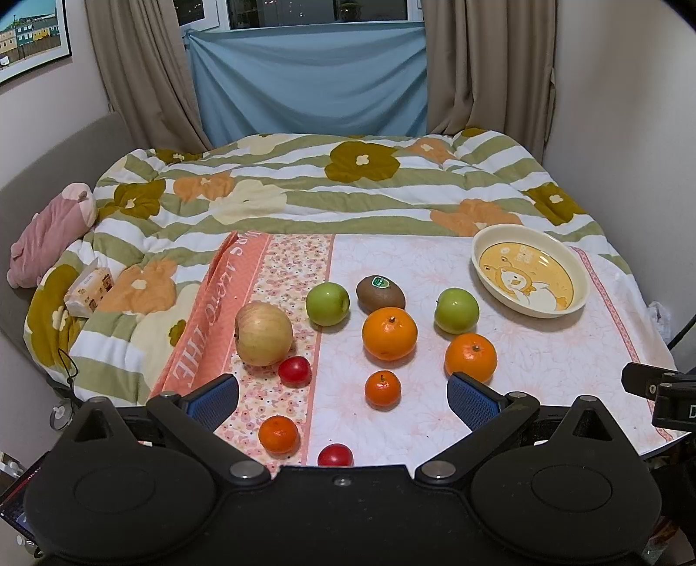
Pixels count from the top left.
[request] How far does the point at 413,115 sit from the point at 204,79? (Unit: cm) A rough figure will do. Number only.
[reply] 109
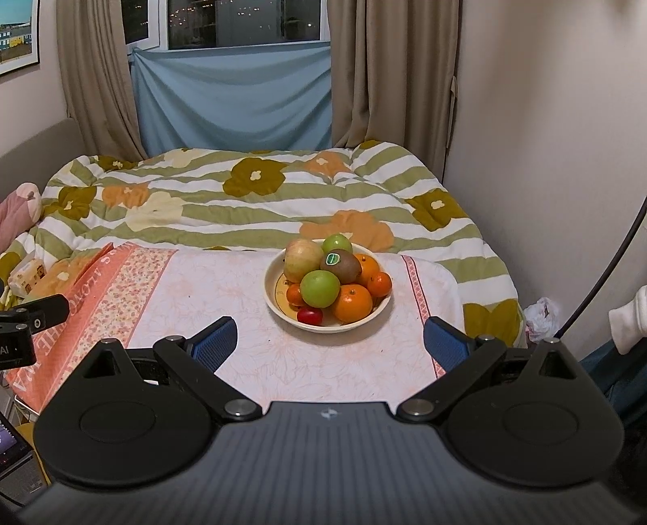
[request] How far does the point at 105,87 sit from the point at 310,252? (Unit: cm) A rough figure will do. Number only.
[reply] 160
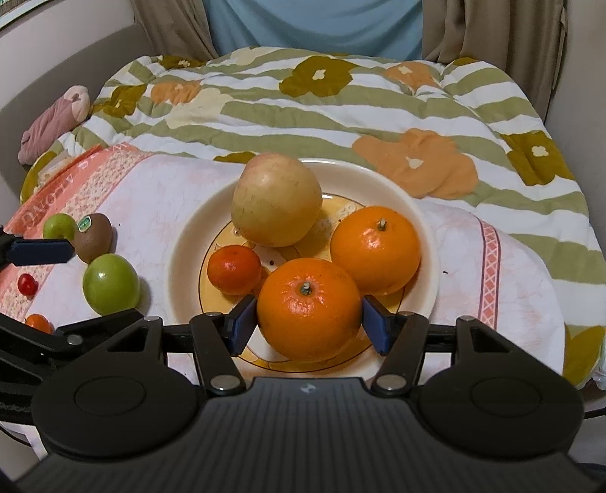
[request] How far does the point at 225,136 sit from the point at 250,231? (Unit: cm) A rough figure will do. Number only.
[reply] 62
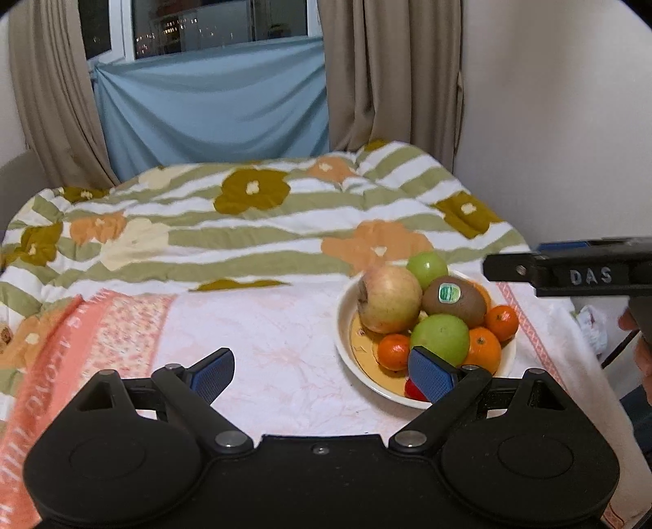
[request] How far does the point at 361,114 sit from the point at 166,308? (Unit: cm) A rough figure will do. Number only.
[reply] 107
